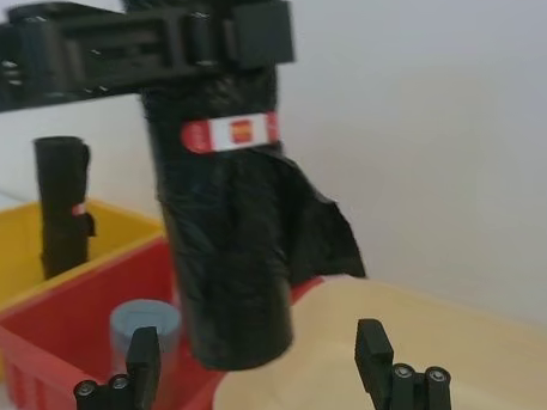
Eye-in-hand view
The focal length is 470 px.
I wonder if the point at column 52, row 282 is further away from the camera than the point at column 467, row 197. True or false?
false
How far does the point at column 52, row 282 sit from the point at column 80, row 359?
about 7.2 cm
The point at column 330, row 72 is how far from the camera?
about 48.2 cm
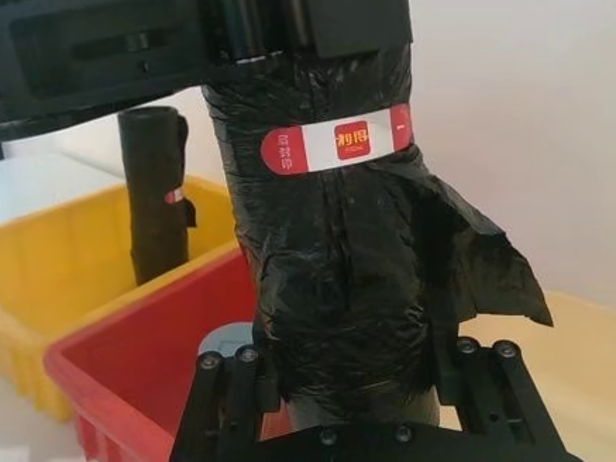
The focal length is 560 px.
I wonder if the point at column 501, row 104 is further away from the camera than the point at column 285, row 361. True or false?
true
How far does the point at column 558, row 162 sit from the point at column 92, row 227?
about 40.7 cm
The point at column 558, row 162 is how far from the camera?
about 41.6 cm
